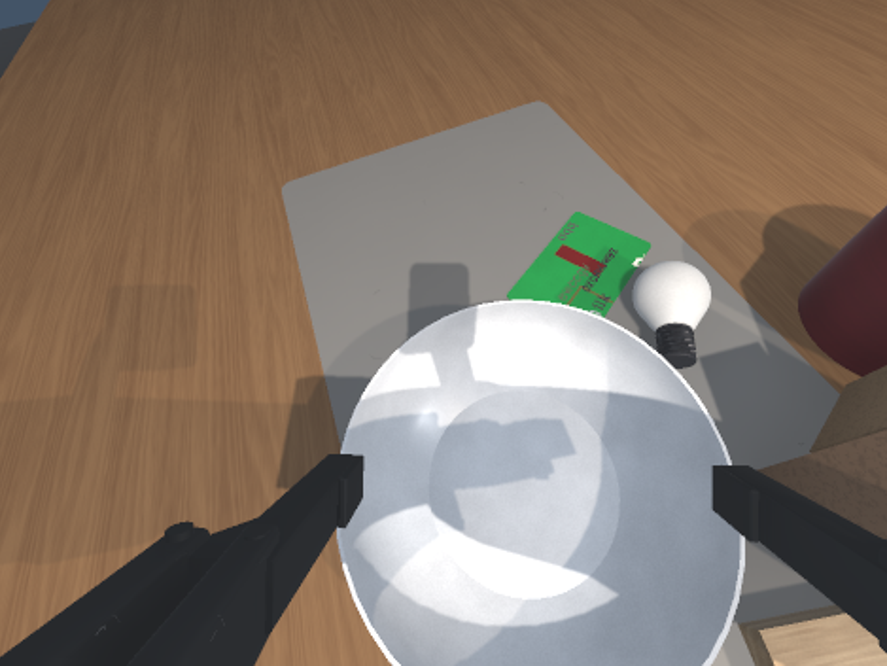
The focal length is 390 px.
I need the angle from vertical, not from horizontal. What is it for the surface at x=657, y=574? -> 45°.
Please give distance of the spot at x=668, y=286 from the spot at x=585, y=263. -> 2.3in.
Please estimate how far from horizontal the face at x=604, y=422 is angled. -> 33°.
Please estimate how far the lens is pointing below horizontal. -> 61°.
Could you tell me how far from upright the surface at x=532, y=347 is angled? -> 39°.
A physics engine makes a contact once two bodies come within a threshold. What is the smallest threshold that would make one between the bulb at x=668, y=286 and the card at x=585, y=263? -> 0.4in.
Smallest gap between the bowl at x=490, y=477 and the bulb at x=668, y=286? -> 0.8in.
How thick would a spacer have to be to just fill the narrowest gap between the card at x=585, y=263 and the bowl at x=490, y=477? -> 1.1in.
